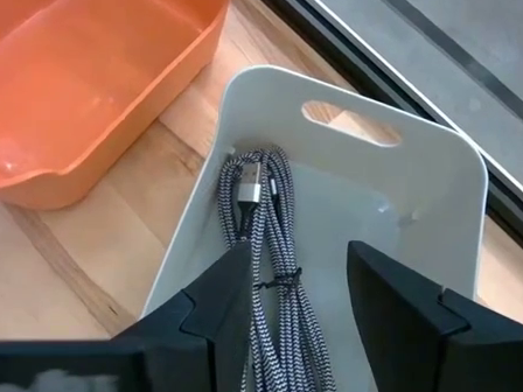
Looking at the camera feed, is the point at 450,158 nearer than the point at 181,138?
Yes

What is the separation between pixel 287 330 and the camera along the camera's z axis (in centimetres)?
20.5

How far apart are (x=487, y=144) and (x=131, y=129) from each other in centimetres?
141.9

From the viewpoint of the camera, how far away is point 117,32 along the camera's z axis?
0.279 metres

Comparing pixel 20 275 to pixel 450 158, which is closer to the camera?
pixel 450 158

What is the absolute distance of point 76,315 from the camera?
0.215 m

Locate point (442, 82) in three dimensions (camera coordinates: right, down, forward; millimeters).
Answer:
(681, -427, 1397)

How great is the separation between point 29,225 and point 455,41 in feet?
5.496

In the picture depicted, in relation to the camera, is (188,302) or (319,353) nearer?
(188,302)

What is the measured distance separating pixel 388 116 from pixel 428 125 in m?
0.020

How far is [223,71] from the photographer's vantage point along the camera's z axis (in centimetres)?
28.0

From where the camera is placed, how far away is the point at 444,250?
0.192 meters

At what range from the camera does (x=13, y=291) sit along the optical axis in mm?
216

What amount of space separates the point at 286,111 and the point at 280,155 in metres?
0.036

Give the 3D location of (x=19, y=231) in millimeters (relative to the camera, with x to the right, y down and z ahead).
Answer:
(-143, 21, 227)

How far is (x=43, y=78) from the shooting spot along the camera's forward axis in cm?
25.9

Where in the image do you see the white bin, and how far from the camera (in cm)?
[415,211], 23.5 cm

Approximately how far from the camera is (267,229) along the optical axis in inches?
8.82
